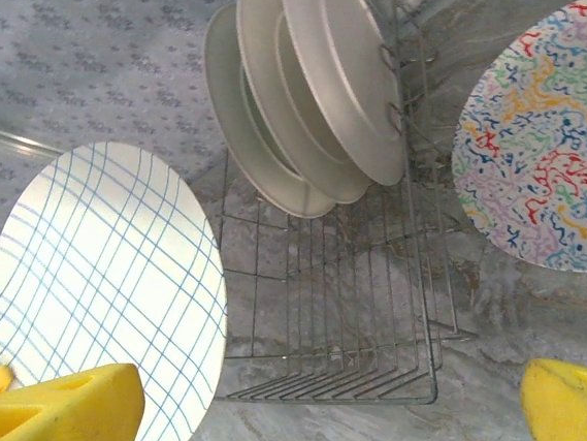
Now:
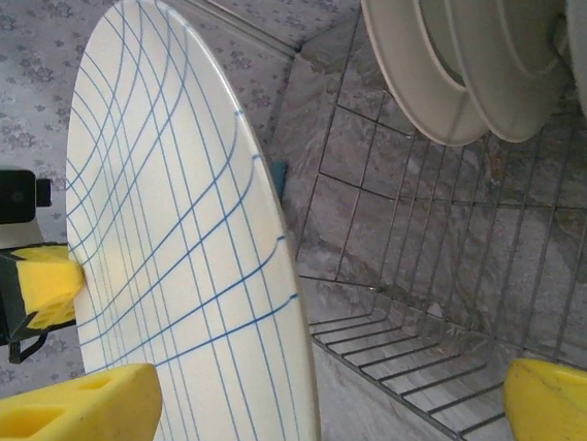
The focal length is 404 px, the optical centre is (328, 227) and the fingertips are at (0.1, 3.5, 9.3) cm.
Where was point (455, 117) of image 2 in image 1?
[304, 198]
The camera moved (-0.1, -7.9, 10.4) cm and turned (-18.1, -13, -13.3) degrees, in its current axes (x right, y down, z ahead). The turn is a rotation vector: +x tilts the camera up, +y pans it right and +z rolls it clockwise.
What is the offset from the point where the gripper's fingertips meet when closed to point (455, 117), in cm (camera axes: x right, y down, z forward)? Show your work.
In image 1: (304, 198)
Lens distortion: small
Corrected for the turn = (304, 198) rotated by (18.1, 13, 13.3) degrees = (422, 67)
Shift in y = 67 - 117 = -50 px
Pixels from centre = 67 - 227 = -160 px
Depth = (focal length × move down - pixels from centre × move ahead) / shift = (404 × (-7.9) - (-160) × 10.4) / (-50) = (-3191.6 - (-1664)) / (-50) = -1527.6 / (-50) = 30.6 cm
Right of the camera = (x - centre x) × depth / focal length = (455 - 328) × 30.6 / 404 = 9.6 cm
Down from the camera = (y - centre y) × depth / focal length = (117 - 227) × 30.6 / 404 = -8.3 cm
Offset = (right, down, depth) - fingertips = (9.6, -8.3, 30.6) - (0.1, 3.5, 9.3) = (9.5, -11.8, 21.3) cm
Would the fingertips close on that exact spot? no
